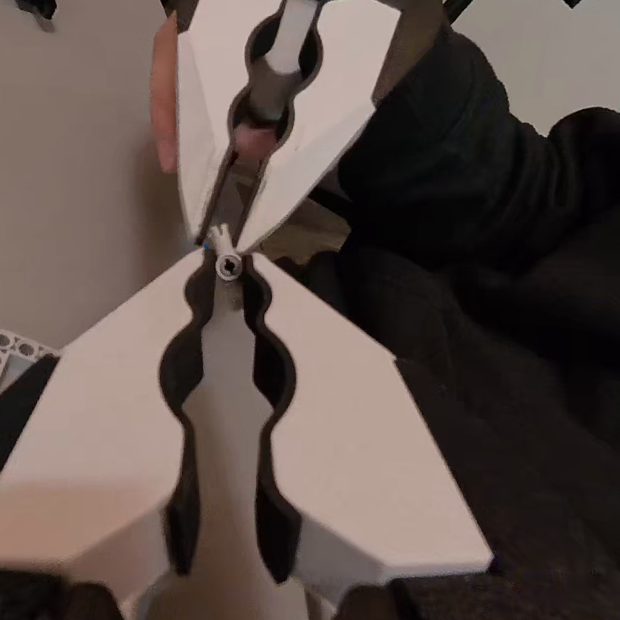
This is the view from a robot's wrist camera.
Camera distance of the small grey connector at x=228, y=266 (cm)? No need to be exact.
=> The small grey connector at x=228, y=266 sits about 14 cm away.
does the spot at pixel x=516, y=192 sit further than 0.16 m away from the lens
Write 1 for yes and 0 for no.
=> 1
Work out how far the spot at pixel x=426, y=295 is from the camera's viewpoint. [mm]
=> The depth is 338 mm.
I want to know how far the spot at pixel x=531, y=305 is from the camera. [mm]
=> Estimated at 323 mm.
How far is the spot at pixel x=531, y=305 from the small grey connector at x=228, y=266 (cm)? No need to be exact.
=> I'd say 23 cm.
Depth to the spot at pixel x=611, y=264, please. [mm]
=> 317 mm.
